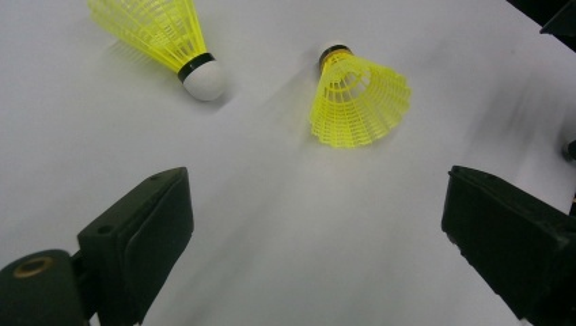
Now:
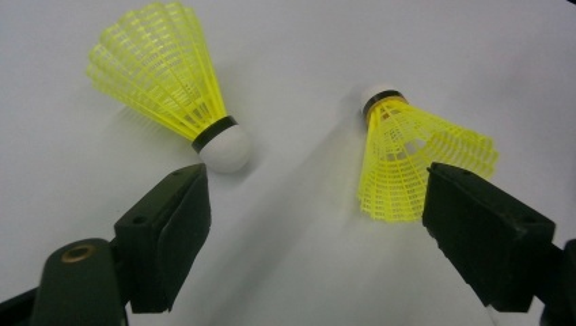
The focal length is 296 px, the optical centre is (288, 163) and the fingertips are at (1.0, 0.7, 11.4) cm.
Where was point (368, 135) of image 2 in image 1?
[320, 78]
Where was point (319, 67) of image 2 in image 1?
[286, 25]
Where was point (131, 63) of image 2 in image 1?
out of view
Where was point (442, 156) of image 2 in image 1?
[376, 98]
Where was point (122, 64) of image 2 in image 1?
out of view
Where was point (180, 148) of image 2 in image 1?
[166, 80]
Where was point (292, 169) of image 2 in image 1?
[260, 103]
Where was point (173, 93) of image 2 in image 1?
[164, 27]
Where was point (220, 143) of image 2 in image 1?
[202, 72]
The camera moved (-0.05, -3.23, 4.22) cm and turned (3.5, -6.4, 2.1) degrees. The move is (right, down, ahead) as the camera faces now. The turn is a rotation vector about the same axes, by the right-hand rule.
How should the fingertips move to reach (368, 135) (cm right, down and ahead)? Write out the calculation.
Match in image 1: (320, 78)
Lens distortion: small
Corrected for the turn = (320, 78) rotated by (-3.5, 6.4, -2.1) degrees = (350, 94)
Shift in y = 94 - 135 = -41 px
Pixels from centre = 94 - 163 = -69 px
Depth = (focal length * move down - pixels from centre * move ahead) / shift = (296 * (-3.23) - (-69) * 4.22) / (-41) = (-956.08 - (-291.18)) / (-41) = -664.9 / (-41) = 16.2 cm
Right of the camera = (x - centre x) * depth / focal length = (368 - 288) * 16.2 / 296 = 4.4 cm
Down from the camera = (y - centre y) * depth / focal length = (135 - 163) * 16.2 / 296 = -1.5 cm
From the fingertips = (right, down, depth) - fingertips = (4.4, -1.5, 16.2) - (1.0, 0.7, 11.4) = (3.4, -2.2, 4.8) cm
Between the fingers? no
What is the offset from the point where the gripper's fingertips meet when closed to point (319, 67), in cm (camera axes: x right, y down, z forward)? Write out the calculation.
Match in image 1: (286, 25)
Lens distortion: small
Corrected for the turn = (286, 25) rotated by (-3.5, 6.4, -2.1) degrees = (314, 45)
Shift in y = 45 - 67 = -22 px
Pixels from centre = 45 - 163 = -118 px
Depth = (focal length * move down - pixels from centre * move ahead) / shift = (296 * (-3.23) - (-118) * 4.22) / (-22) = (-956.08 - (-497.96)) / (-22) = -458.12 / (-22) = 20.8 cm
Right of the camera = (x - centre x) * depth / focal length = (319 - 288) * 20.8 / 296 = 2.2 cm
Down from the camera = (y - centre y) * depth / focal length = (67 - 163) * 20.8 / 296 = -6.7 cm
From the fingertips = (right, down, depth) - fingertips = (2.2, -6.7, 20.8) - (1.0, 0.7, 11.4) = (1.2, -7.4, 9.4) cm
Between the fingers? no
